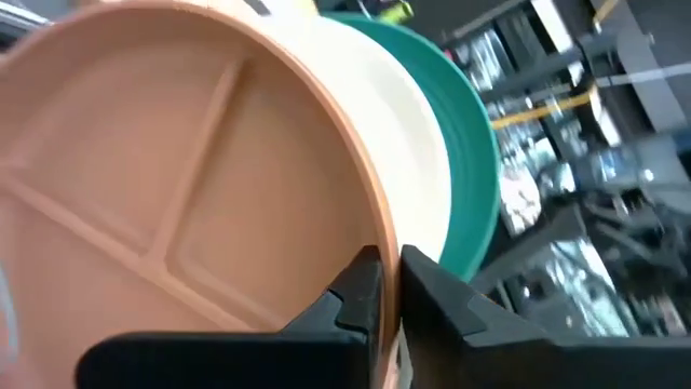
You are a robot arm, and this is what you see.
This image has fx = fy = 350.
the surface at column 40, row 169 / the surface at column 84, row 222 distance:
28 mm
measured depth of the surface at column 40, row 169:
133 mm
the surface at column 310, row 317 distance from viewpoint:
62 mm
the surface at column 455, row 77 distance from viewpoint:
246 mm
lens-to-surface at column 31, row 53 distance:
122 mm
